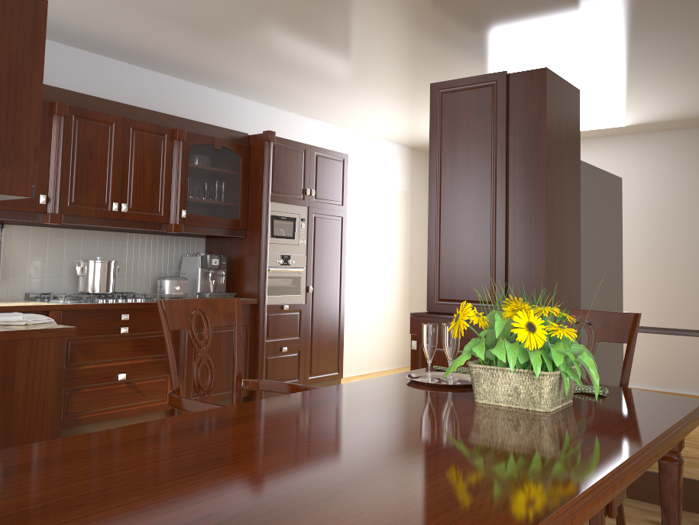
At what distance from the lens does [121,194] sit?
410cm

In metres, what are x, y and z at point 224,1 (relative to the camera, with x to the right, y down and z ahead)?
(-0.67, -1.38, 3.50)

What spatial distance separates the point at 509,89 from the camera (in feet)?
12.6

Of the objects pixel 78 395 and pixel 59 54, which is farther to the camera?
pixel 59 54

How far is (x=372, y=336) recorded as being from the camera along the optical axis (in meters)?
7.07

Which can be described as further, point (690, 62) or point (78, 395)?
point (690, 62)

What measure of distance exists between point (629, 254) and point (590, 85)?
7.56 feet

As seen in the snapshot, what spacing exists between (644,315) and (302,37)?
14.5 ft

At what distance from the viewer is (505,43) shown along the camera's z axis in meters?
4.07

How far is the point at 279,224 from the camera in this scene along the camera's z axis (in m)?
5.08

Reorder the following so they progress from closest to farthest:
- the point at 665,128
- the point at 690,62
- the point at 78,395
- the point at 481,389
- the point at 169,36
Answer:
1. the point at 481,389
2. the point at 78,395
3. the point at 169,36
4. the point at 690,62
5. the point at 665,128

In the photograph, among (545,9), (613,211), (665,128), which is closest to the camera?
(545,9)

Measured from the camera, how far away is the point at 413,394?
159cm

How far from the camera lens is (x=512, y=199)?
3808 mm

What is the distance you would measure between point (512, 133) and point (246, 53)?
1.82 metres

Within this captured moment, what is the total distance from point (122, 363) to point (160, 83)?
208 centimetres

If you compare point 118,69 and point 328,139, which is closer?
point 118,69

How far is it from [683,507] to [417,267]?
15.8 ft

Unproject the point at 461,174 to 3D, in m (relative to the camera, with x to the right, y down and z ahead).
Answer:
(0.66, -0.52, 3.98)

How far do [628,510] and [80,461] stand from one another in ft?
9.29

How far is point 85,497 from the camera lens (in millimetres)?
836

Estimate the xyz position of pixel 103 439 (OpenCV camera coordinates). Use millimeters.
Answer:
(-397, 285, 1104)

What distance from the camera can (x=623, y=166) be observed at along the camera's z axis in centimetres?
667
